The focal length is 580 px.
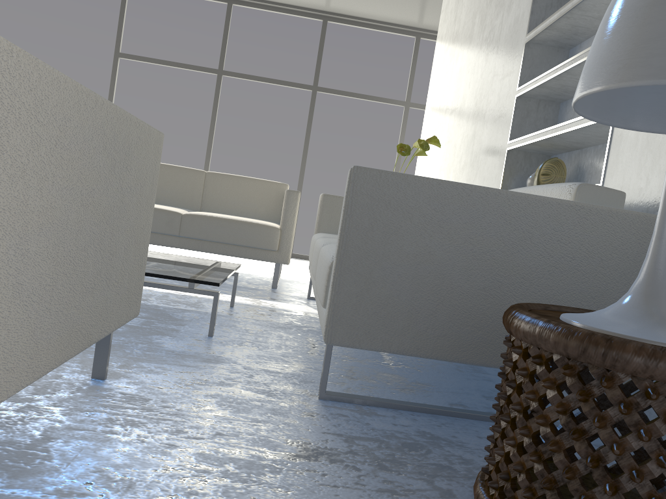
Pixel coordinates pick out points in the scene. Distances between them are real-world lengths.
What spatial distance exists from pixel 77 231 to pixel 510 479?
0.78 meters

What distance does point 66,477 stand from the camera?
34.8 inches

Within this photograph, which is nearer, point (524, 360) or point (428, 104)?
point (524, 360)

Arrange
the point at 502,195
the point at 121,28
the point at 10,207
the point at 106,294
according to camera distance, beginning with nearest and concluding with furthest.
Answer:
1. the point at 10,207
2. the point at 106,294
3. the point at 502,195
4. the point at 121,28

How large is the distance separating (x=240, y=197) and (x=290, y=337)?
1.98 metres

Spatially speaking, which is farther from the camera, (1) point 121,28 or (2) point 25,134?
(1) point 121,28

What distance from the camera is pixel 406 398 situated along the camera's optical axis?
1583mm

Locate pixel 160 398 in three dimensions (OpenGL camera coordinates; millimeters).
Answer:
(-386, -334, -1289)

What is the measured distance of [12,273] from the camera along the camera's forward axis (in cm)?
70

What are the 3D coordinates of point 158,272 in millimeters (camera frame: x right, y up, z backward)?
(-584, -77, -1930)

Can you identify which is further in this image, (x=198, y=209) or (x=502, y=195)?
(x=198, y=209)

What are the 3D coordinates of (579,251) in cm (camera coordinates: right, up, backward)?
(61, 0, -142)

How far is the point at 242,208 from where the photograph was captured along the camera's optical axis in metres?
3.94

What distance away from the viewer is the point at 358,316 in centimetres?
140

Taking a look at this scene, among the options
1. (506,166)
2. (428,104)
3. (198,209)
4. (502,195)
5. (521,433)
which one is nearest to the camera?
(521,433)

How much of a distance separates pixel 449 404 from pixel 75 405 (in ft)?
3.11

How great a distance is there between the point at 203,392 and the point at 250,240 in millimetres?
2025

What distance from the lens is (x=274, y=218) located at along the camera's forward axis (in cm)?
396

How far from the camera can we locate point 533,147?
2.60 meters

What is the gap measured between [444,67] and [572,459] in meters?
3.72

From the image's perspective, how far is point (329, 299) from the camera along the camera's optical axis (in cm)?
140

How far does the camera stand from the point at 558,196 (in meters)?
1.58

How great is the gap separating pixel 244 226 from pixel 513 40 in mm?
1750
